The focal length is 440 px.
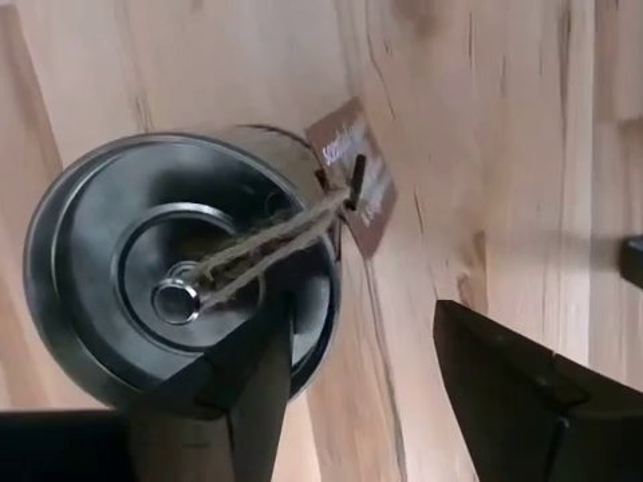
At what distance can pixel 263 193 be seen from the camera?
4.31 inches

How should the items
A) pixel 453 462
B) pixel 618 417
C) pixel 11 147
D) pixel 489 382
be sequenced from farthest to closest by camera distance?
1. pixel 453 462
2. pixel 11 147
3. pixel 489 382
4. pixel 618 417

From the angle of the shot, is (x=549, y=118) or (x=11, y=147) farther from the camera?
(x=11, y=147)

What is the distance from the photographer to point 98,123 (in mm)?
183

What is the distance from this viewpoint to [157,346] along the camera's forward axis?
11.4cm

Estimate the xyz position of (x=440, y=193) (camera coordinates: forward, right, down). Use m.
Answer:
(0.179, 0.049, -0.020)

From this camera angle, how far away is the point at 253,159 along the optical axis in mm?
104

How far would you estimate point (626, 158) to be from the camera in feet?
0.557

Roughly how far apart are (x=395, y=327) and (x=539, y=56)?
4.89 inches

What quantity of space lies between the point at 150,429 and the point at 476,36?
173 millimetres

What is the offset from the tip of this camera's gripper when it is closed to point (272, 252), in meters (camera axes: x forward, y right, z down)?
(-0.005, -0.024, -0.016)

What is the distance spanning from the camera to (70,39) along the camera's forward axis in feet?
0.575

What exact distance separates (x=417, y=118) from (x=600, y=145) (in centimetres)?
7.4

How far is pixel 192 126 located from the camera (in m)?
0.180

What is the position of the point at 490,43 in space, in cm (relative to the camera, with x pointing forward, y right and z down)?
(16.3, 6.4, -7.5)

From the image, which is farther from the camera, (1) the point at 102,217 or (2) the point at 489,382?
(1) the point at 102,217

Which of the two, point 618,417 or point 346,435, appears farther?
point 346,435

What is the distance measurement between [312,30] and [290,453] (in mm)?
195

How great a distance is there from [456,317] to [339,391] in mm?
130

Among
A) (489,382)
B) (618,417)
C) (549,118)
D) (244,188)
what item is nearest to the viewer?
(618,417)

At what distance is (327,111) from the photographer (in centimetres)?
17.5

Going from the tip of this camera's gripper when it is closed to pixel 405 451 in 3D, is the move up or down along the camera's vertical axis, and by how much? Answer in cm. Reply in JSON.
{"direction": "down", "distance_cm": 8.5}

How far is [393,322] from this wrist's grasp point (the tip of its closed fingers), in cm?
9.0

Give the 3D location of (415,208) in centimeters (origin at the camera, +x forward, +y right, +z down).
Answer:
(18.2, 4.0, -1.4)

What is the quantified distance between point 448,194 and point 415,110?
3.7 cm

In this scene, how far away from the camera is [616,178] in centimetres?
17.2

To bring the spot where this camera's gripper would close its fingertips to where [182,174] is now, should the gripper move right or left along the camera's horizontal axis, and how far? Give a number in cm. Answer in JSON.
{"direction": "left", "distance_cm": 4.7}
